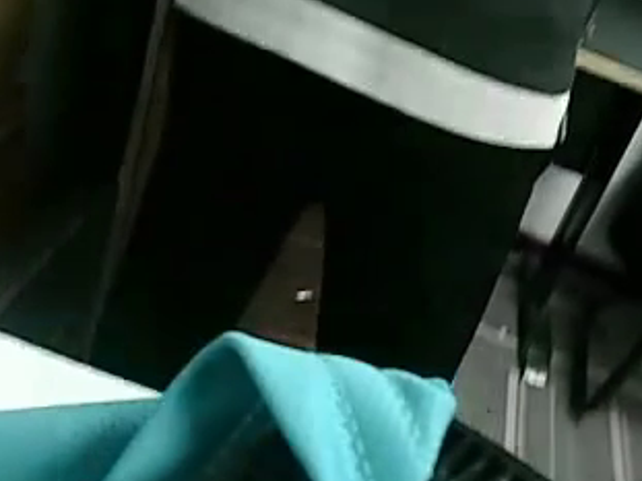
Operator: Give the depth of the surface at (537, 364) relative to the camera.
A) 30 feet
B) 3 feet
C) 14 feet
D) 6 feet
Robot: D
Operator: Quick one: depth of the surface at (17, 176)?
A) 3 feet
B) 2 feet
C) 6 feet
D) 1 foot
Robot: C
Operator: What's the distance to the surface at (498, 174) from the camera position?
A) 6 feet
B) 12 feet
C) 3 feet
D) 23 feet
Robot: C
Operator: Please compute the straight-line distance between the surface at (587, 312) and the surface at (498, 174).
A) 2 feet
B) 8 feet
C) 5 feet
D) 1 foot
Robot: C
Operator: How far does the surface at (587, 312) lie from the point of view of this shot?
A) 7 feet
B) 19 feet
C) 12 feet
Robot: A
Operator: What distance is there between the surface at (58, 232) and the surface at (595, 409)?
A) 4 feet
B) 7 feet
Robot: A
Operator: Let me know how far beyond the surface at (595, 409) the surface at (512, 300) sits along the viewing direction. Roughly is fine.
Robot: 1 foot
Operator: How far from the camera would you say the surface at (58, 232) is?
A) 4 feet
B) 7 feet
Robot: B
